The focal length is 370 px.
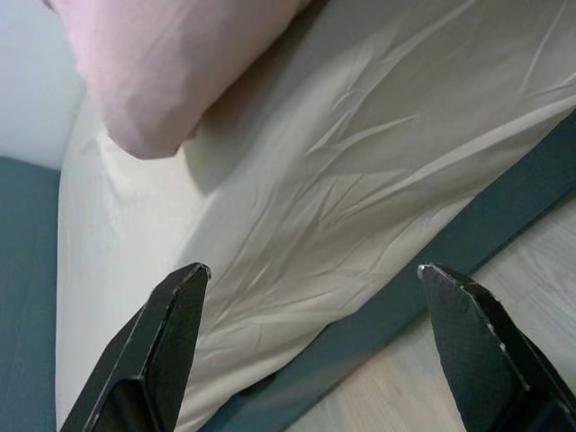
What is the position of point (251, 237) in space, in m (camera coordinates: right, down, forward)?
(-0.034, 0.019, 0.306)

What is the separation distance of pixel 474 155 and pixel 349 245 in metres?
0.129

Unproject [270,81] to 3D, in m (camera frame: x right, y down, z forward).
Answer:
(-0.015, -0.091, 0.250)

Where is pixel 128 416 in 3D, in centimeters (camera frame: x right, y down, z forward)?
(-3.0, 3.7, 6.7)

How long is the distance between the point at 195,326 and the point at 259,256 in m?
0.222

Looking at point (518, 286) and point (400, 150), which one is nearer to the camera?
point (400, 150)

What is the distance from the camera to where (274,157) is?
0.266 metres

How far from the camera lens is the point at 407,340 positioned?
619 millimetres

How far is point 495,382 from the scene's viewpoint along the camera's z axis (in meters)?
0.073

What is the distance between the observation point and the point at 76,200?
83.7 cm

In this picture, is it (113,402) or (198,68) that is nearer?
(113,402)

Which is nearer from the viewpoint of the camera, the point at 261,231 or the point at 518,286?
the point at 261,231

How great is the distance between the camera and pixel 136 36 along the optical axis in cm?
19.4

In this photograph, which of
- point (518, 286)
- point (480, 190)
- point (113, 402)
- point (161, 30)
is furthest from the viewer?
point (518, 286)

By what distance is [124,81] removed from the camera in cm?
20.5

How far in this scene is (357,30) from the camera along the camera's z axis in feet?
0.727

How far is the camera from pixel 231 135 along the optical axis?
0.917 ft

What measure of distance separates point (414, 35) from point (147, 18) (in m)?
0.156

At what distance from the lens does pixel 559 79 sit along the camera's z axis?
26.5 cm

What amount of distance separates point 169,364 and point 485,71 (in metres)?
0.270

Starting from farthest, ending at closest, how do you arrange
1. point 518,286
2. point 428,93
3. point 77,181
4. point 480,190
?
point 77,181 > point 518,286 > point 480,190 > point 428,93

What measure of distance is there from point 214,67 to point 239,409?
502mm

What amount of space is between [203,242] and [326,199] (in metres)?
0.109
